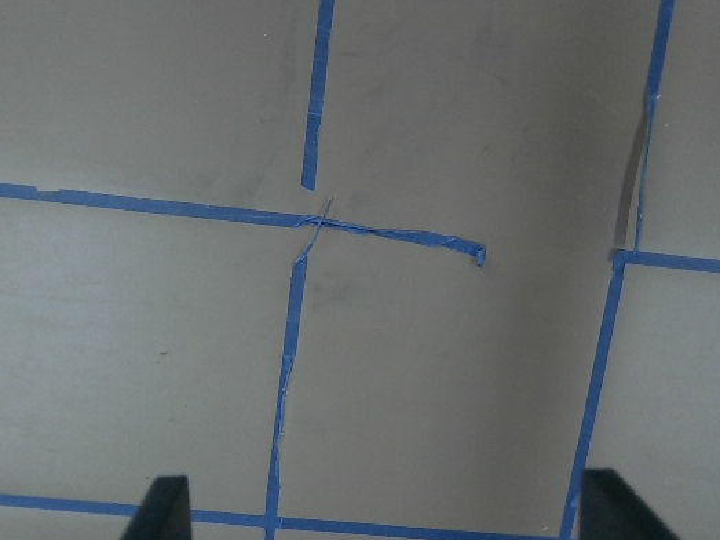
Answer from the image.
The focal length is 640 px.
The surface at <90, 199> is at a depth of 17.5 inches.
The surface at <420, 378> lies at roughly 19.3 inches from the camera.
Seen from the camera, the surface at <154, 190> lies at a depth of 17.6 inches.
The image puts the surface at <139, 40> at a depth of 16.8 inches.
Seen from the camera, the surface at <135, 462> lies at a depth of 19.1 inches.
